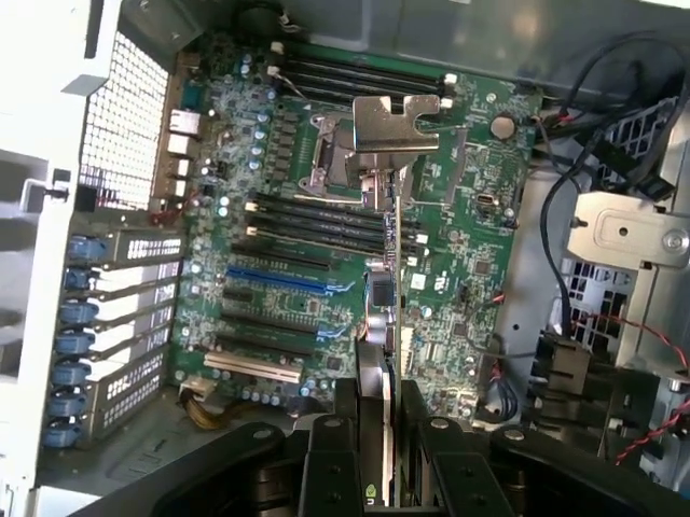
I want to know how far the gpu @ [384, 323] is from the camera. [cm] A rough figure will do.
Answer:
14 centimeters
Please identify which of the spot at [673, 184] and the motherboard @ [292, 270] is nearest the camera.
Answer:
the spot at [673, 184]
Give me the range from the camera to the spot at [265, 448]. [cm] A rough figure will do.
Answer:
9 centimeters
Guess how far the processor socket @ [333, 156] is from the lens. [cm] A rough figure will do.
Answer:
37 centimeters
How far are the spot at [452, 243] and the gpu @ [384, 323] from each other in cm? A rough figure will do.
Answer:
24 centimeters
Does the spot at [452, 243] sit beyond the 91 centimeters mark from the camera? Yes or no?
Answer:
no
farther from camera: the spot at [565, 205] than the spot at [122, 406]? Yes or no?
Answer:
yes
